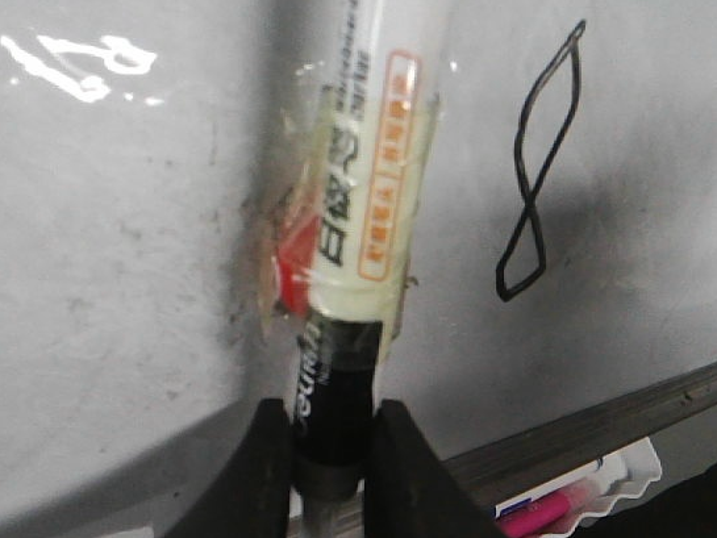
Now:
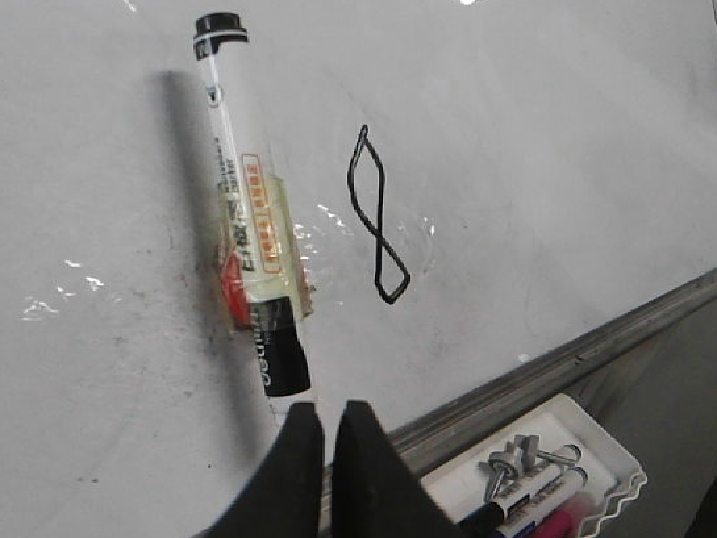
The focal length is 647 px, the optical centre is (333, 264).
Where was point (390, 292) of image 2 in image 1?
[510, 285]
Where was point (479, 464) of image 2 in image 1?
hidden
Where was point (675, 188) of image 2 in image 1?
out of view
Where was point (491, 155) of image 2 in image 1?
out of view
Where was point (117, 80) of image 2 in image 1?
out of view
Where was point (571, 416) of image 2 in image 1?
hidden
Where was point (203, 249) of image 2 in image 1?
[263, 175]
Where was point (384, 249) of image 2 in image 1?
[529, 222]
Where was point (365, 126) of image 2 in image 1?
[582, 23]
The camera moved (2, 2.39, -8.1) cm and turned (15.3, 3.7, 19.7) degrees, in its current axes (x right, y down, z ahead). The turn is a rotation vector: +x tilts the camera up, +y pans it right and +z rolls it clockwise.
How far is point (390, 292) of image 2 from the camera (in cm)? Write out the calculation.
Match in image 1: (510, 285)
Lens distortion: small
Without the rotation = (510, 285) rotated by (-15.3, -3.7, -19.7) degrees = (498, 402)
Shift in y = 402 - 292 = 110 px
Pixels from centre = 402 - 264 = 138 px
Depth = (focal length · move down - pixels from centre · move ahead) / shift = (647 · 2.39 - 138 · (-8.1)) / 110 = (1546.33 - (-1117.8)) / 110 = 2664.13 / 110 = 24.2 cm
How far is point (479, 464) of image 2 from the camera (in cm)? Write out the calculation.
Match in image 1: hidden, so can't triangulate
Estimated depth ≈ 48.4 cm
